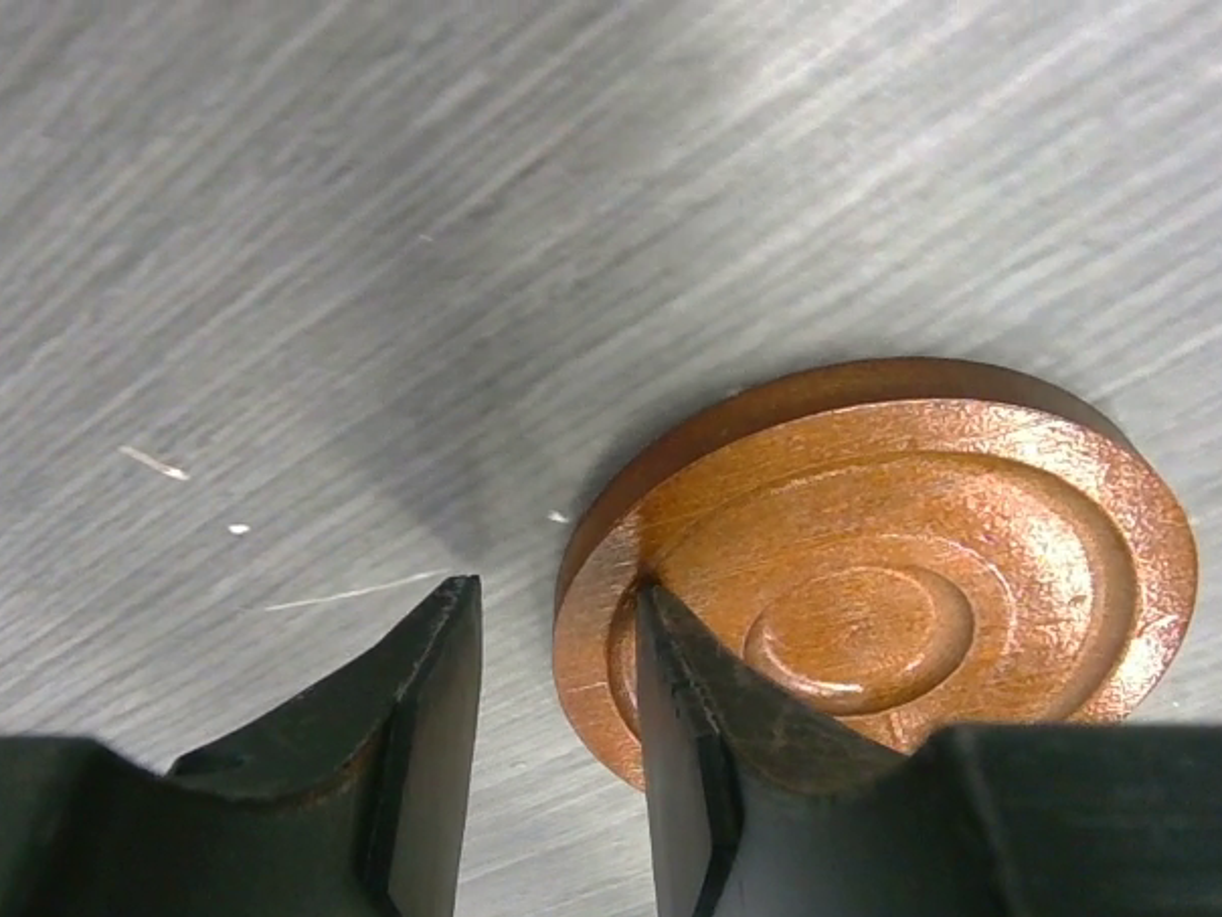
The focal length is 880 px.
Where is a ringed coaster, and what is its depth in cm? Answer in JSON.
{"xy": [905, 521], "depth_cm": 13.9}
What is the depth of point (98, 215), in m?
0.119
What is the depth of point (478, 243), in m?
0.121
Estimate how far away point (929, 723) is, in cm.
16.8
